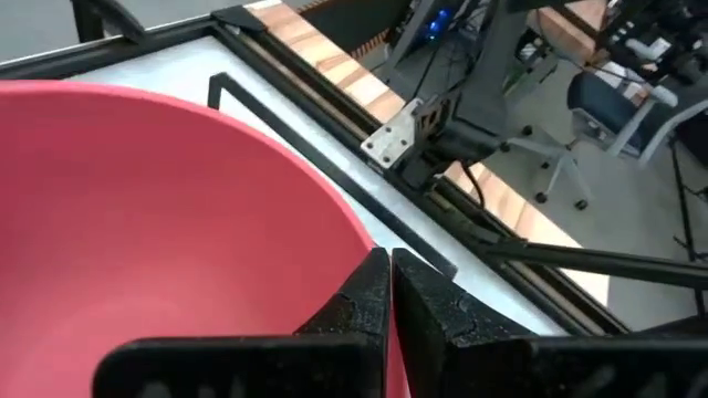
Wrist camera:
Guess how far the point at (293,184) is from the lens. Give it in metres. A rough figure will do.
0.13 meters
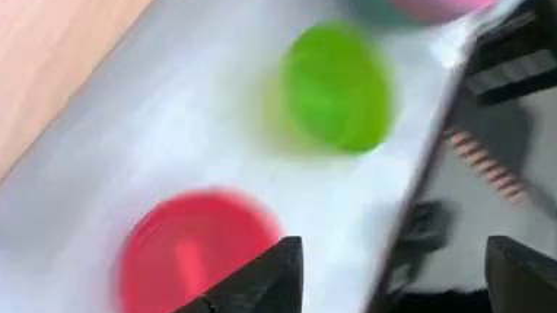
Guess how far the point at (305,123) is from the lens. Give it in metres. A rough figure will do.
0.45 meters
